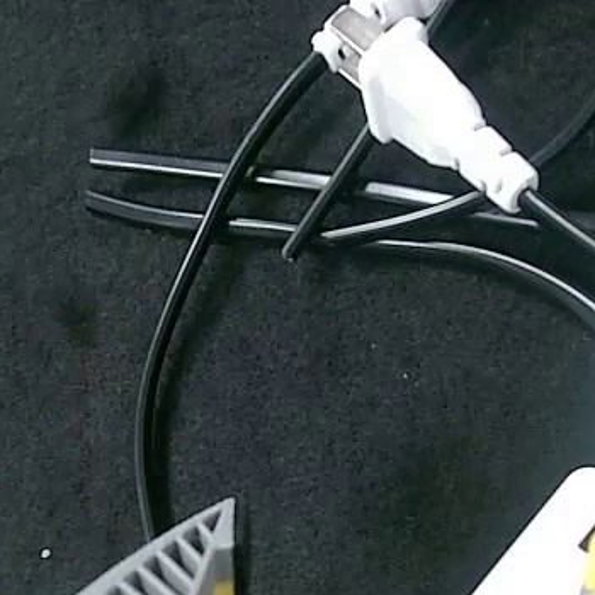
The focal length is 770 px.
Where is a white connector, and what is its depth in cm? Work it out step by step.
Position in the image: (420, 109)
Edges: (386, 142), (461, 84)
Size in pixels = sqrt((461 - 386)^2 + (142 - 84)^2) = 95 px
True size ≈ 2.0 cm
Distance from the camera = focal length * true size / size in pixels = 770 * 2.0 / 95 = 16.2 cm
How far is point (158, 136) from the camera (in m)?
0.194
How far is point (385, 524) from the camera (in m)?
0.161
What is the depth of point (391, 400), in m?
0.164
